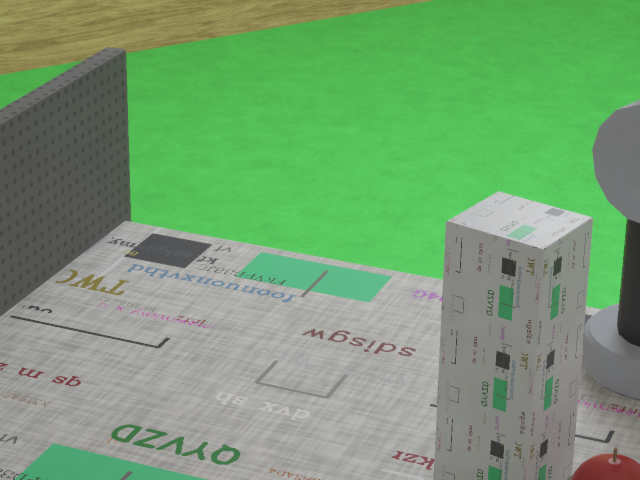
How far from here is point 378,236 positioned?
11.451 feet

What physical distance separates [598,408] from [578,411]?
0.017 m

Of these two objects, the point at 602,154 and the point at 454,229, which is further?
the point at 602,154

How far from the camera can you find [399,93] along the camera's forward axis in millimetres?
4251

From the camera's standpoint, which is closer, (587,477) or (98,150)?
(587,477)

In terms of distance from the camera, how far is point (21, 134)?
5.071 feet

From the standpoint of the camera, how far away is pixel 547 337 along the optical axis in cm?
124.3

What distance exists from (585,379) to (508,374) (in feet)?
0.783

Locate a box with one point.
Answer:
(511, 340)

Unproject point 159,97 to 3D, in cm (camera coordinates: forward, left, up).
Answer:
(420.0, 37.3, 33.2)

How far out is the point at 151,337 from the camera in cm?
153.3

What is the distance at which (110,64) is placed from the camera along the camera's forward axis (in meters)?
1.675

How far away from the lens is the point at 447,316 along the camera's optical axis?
1270 mm

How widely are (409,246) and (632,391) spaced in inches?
79.27

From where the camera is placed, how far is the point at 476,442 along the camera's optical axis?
1292 mm

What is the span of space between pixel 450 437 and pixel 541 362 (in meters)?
0.102

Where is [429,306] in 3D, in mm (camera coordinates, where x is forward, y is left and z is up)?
(1596, -97, -59)

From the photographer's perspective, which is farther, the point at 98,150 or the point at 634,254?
the point at 98,150
